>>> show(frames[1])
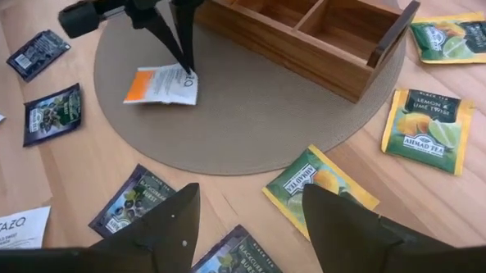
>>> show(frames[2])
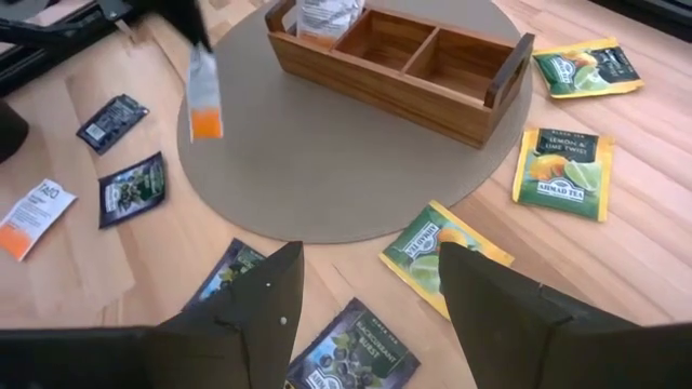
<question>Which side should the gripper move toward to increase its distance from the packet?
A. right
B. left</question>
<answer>A</answer>
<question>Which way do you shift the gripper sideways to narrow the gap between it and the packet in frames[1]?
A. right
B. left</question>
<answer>A</answer>
